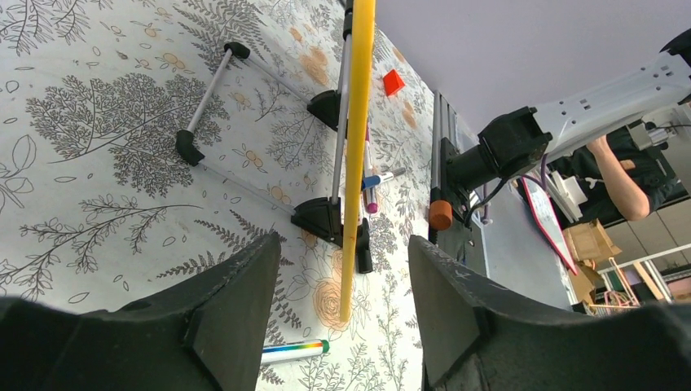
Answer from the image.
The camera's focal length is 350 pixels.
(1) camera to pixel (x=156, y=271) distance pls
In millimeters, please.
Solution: 190 mm
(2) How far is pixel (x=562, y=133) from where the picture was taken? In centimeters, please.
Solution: 48.8 cm
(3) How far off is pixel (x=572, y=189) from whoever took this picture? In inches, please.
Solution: 55.5 in
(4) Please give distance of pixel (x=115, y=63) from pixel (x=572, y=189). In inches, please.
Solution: 62.7 in
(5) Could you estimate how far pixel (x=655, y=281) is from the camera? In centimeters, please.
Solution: 340.2 cm
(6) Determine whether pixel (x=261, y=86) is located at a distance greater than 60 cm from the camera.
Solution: No
